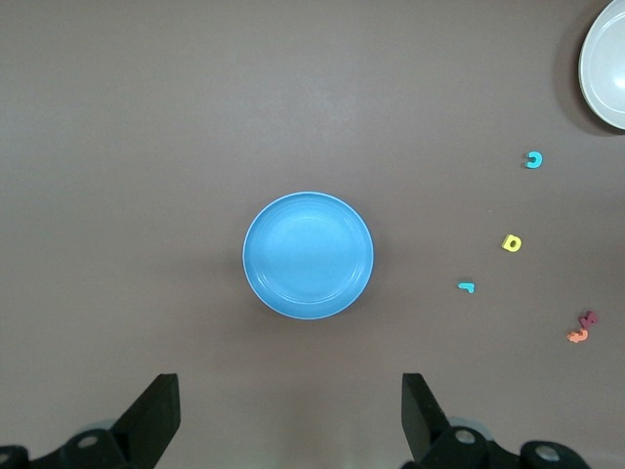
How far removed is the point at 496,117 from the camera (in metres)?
0.568

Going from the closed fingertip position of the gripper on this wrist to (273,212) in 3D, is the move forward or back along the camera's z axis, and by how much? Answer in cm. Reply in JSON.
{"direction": "forward", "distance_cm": 40.7}

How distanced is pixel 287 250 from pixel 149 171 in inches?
9.40

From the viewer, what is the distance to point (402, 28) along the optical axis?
54.1 centimetres

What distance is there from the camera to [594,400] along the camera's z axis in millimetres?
656

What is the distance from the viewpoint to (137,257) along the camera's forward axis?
58.9 centimetres

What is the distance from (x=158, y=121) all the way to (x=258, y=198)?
0.183 m

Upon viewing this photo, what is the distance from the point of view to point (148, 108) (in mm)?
551

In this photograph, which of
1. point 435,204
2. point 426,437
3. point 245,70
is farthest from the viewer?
point 435,204

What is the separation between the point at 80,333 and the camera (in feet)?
1.994

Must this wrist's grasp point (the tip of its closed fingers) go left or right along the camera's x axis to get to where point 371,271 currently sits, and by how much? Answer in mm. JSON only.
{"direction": "right", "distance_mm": 100}

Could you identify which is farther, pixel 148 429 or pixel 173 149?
pixel 173 149

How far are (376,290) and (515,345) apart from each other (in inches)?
10.17

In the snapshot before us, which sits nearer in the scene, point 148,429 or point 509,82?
point 148,429

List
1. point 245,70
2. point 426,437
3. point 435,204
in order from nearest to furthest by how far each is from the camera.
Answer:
1. point 426,437
2. point 245,70
3. point 435,204

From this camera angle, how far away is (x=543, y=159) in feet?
1.907

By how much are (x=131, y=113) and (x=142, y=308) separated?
29.9cm

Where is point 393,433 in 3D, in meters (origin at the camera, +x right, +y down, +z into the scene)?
(0.135, 0.339, 0.656)

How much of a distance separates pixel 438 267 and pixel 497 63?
1.037ft

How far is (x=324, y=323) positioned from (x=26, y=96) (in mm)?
558

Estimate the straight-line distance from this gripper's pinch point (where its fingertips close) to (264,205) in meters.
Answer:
0.437

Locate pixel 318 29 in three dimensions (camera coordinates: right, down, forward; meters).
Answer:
(0.005, -0.299, 0.538)

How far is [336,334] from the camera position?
621 mm

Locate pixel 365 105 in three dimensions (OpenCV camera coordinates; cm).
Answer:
(7.4, -19.8, 55.8)

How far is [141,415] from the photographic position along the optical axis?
0.117 metres

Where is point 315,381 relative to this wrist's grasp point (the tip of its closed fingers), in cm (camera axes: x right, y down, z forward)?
(1.1, 17.8, 47.0)
